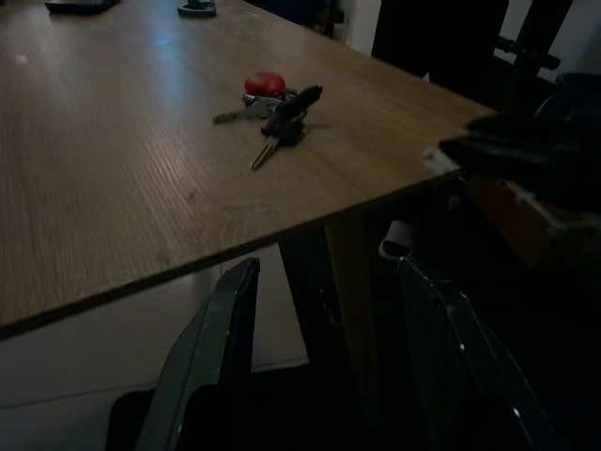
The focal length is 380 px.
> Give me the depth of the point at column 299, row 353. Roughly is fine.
About 99 centimetres.
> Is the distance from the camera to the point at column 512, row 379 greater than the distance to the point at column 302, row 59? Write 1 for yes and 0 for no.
0
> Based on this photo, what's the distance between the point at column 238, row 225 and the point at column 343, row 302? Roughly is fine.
Around 35 centimetres, point to point.
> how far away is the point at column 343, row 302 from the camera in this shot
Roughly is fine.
About 54 centimetres.
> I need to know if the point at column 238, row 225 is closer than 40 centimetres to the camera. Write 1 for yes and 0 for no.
1
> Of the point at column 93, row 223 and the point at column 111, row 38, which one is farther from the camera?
The point at column 111, row 38 is deeper.
